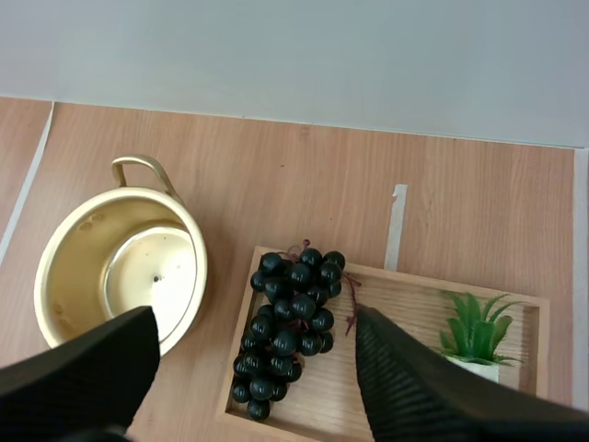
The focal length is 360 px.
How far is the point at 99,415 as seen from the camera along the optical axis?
0.083 meters

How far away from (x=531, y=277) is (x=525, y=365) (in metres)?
0.078

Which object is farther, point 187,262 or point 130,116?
point 130,116

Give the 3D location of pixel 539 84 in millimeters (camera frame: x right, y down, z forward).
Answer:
(190, -110, 276)

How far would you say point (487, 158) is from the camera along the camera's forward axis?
1.182 ft

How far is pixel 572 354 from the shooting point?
11.93 inches

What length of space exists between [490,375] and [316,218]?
205 mm

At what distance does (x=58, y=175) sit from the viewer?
0.445 meters

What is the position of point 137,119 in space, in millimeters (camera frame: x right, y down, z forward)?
(-201, -133, 448)

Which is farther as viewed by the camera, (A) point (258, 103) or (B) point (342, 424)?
(A) point (258, 103)

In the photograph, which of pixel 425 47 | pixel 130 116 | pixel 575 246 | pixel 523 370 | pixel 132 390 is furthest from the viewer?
pixel 130 116

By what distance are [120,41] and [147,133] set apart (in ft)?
0.415

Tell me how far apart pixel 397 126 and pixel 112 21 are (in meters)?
0.283

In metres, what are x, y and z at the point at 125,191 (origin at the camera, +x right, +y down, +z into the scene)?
(-0.161, -0.032, 0.335)

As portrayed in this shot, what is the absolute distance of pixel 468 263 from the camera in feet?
1.108

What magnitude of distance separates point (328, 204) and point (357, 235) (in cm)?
4.5

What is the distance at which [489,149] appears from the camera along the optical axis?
1.190 feet

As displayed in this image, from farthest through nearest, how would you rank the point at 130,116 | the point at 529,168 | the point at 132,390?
the point at 130,116 > the point at 529,168 > the point at 132,390

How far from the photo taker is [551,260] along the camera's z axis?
32.5cm

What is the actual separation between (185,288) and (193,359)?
72 mm

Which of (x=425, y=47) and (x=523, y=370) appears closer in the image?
(x=425, y=47)

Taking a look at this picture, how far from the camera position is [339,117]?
0.382 m

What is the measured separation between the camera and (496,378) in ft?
0.846
